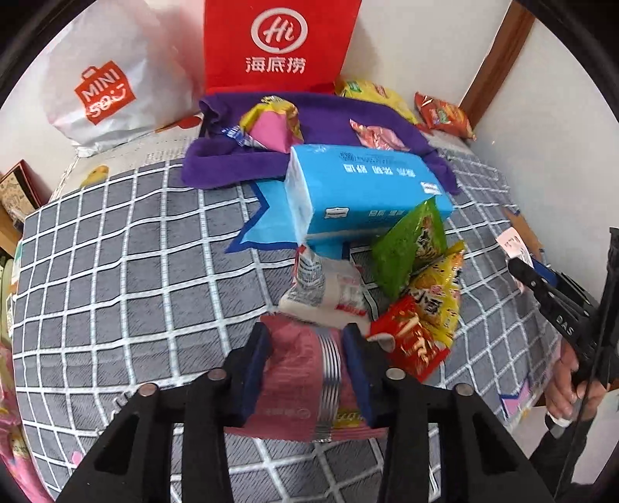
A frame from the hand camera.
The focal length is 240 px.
What depth does the camera see the spot at column 276, row 129 at? Measure in millimeters. Tell me briefly.
Answer:
216 mm.
The spot at column 316, row 268 or the spot at column 195, row 430: which one is farther away from the camera? Tell me briefly.
Answer:
The spot at column 316, row 268.
Who's closer to the camera, the spot at column 334, row 161 or the spot at column 318, row 449? Answer in a sentence.
Answer:
That's the spot at column 318, row 449.
